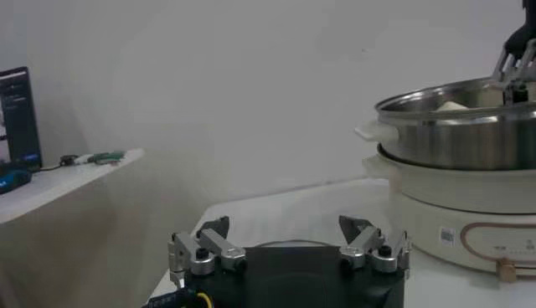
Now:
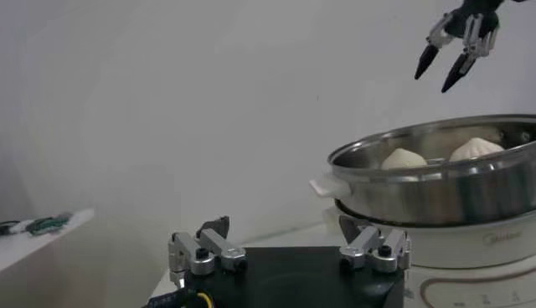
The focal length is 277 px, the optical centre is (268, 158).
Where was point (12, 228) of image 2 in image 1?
[76, 160]
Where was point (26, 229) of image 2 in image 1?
[88, 161]
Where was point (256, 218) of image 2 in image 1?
[291, 170]
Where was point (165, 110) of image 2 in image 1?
[209, 59]
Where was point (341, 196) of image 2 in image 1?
[387, 140]
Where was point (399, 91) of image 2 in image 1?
[453, 46]
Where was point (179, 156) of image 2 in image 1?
[221, 105]
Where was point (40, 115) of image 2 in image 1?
[94, 60]
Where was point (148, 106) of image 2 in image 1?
[193, 54]
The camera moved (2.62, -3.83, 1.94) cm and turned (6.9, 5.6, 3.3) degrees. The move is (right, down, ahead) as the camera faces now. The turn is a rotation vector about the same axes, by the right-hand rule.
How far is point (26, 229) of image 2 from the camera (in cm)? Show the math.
Match in image 1: (88, 161)
Lens distortion: small
Without the rotation = (88, 161) rotated by (-6.9, -5.6, -3.3) degrees = (46, 208)
Disparity in y = 208 - 229 = -21 px
Pixels from centre = 208 - 158 = 50 px
Depth = (focal length * move down - pixels from centre * move ahead) / disparity = (277 * (-3.83) - 50 * 1.94) / (-21) = (-1060.91 - 97) / (-21) = -1157.91 / (-21) = 55.1 cm
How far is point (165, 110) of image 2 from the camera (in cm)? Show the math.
Match in image 1: (209, 59)
Lens distortion: small
Without the rotation = (209, 59) rotated by (-6.9, -5.6, -3.3) degrees = (178, 97)
Disparity in x = 178 - 165 = 13 px
Pixels from centre = 178 - 268 = -90 px
Depth = (focal length * move right - pixels from centre * move ahead) / disparity = (277 * 2.62 - (-90) * 1.94) / 13 = (725.74 - (-174.6)) / 13 = 900.34 / 13 = 69.3 cm
